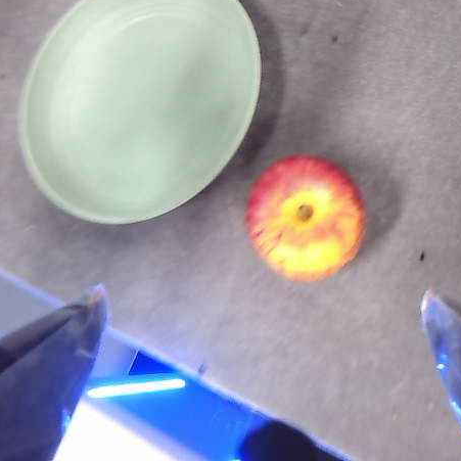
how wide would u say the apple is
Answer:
The apple: about 6.4 centimetres.
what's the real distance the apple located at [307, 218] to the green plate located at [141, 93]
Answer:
19.9 centimetres or so.
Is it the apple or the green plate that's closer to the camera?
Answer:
The apple is in front.
